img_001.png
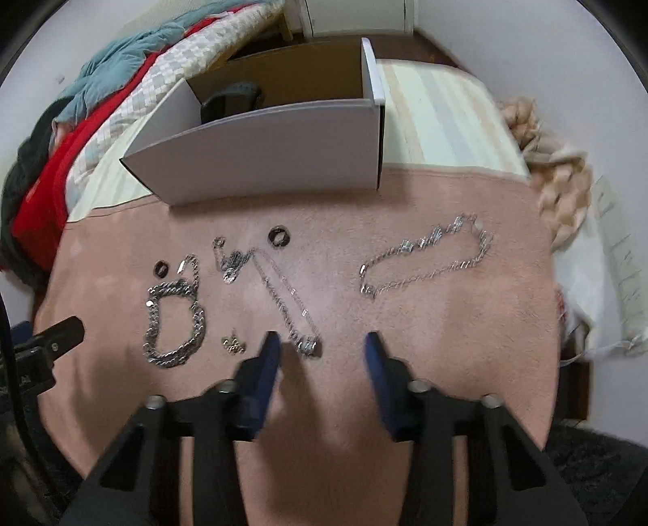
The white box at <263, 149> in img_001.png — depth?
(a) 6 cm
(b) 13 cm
b
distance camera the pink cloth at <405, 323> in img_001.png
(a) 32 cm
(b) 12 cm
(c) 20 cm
b
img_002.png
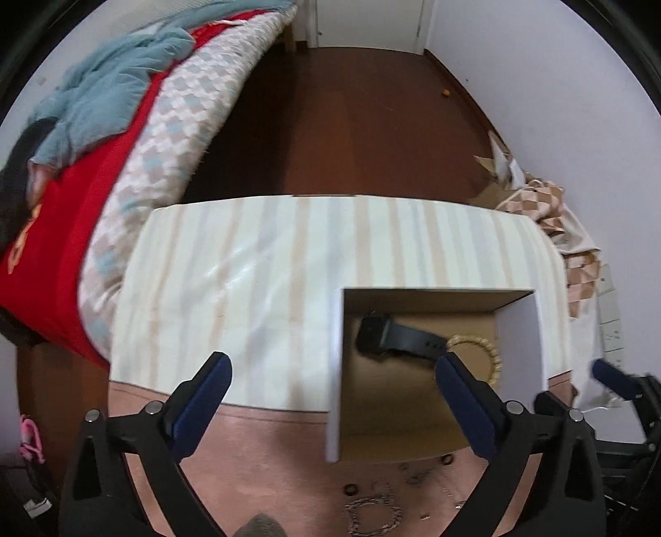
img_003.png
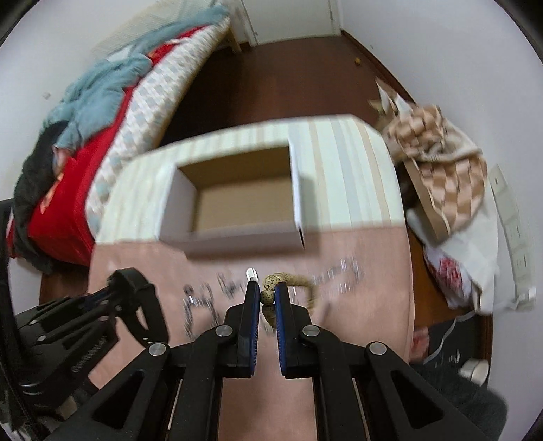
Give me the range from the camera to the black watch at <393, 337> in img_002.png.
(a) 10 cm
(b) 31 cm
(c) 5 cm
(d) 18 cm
d
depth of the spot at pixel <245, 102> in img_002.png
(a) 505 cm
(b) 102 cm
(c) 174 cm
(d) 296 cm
b
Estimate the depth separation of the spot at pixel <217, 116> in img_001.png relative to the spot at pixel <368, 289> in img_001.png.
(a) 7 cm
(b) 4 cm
b
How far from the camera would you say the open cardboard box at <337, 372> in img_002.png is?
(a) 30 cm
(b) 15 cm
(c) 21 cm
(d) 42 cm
b
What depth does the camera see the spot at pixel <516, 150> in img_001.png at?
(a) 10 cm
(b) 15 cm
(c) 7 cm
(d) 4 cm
b
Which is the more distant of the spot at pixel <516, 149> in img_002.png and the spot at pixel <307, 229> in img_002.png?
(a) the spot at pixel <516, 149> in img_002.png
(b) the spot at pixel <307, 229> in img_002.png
a
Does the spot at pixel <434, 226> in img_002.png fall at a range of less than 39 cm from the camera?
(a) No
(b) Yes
b
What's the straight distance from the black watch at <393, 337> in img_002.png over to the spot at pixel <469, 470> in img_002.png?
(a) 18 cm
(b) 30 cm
a
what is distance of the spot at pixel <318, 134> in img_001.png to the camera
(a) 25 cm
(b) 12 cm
b
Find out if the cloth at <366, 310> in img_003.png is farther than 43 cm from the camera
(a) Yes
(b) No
b
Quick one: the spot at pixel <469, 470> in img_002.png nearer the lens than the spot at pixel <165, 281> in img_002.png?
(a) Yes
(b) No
a
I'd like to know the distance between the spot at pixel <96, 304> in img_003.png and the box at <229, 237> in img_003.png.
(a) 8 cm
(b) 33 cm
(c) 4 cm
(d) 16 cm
d
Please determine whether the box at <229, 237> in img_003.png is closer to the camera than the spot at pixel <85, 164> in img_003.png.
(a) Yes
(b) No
a
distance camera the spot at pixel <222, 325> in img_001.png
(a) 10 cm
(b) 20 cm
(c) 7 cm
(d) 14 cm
d
